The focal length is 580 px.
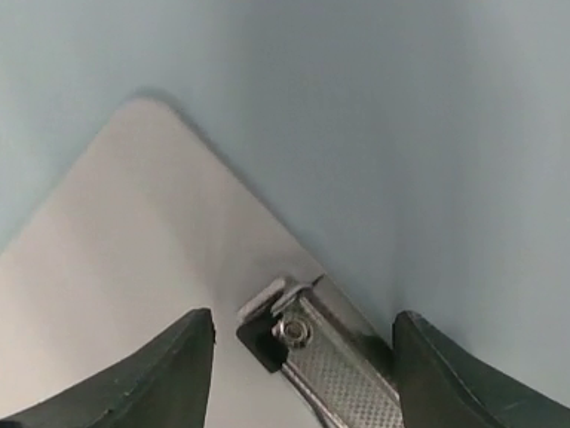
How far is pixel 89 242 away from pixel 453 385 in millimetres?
122

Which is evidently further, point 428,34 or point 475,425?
point 428,34

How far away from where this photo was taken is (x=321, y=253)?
5.98 inches

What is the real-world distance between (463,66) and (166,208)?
8.6cm

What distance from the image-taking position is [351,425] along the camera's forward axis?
0.163 metres

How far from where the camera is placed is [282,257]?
6.13 inches

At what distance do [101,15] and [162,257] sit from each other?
6.6cm

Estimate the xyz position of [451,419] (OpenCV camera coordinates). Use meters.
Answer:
(0.026, 0.032, 0.087)

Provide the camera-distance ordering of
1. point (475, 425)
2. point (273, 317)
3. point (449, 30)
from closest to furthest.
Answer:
1. point (475, 425)
2. point (449, 30)
3. point (273, 317)

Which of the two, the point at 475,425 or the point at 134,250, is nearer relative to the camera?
the point at 475,425

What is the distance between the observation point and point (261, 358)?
164mm

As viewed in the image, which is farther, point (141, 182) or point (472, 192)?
point (141, 182)

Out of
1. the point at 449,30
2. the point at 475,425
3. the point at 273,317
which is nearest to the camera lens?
the point at 475,425

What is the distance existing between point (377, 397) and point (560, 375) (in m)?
0.048

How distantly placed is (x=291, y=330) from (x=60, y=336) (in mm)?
81

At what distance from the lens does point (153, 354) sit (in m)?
0.109

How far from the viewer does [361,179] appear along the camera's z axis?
0.143 metres

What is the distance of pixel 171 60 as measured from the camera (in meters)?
0.151

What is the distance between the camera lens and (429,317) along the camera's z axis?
0.481 feet

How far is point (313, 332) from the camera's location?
0.160 m

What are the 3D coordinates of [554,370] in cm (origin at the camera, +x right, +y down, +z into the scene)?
(6.7, 3.9, 14.0)

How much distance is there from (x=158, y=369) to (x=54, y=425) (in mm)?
26

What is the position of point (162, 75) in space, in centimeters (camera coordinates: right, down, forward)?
(-3.1, -3.6, 15.4)
